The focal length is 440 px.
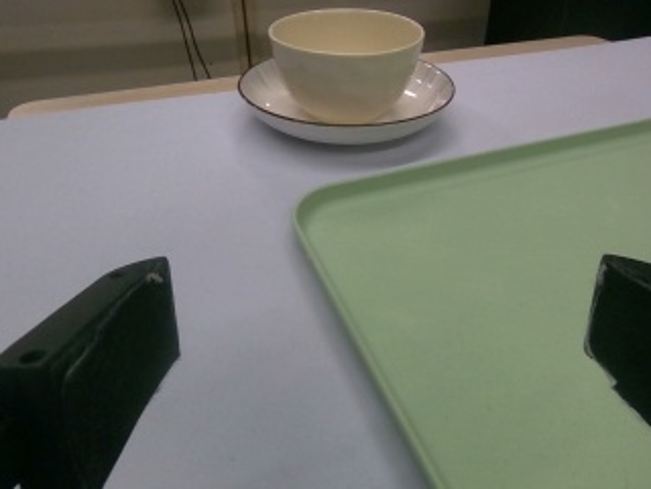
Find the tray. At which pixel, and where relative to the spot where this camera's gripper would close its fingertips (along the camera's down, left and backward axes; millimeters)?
(515, 265), offset (4, -93, -129)

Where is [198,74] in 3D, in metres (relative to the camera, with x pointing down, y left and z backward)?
(-0.558, 0.418, -1.458)

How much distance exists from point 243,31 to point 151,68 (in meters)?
0.315

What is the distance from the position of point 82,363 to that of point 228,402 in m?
0.130

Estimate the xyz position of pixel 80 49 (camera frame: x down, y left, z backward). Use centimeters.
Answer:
(-56.8, 71.6, -129.9)

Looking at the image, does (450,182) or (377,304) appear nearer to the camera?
(377,304)

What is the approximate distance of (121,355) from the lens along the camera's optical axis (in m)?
0.072

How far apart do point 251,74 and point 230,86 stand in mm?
124

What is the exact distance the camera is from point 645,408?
7.6 centimetres

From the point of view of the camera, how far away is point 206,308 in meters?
0.222

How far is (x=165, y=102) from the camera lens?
416mm

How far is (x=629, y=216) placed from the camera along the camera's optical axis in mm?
277

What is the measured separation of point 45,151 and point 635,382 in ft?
1.293

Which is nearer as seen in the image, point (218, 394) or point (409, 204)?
point (218, 394)

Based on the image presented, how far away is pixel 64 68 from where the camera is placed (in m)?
1.311

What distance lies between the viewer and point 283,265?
24.8 cm

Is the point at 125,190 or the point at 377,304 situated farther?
the point at 125,190

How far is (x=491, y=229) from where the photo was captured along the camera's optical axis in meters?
0.267
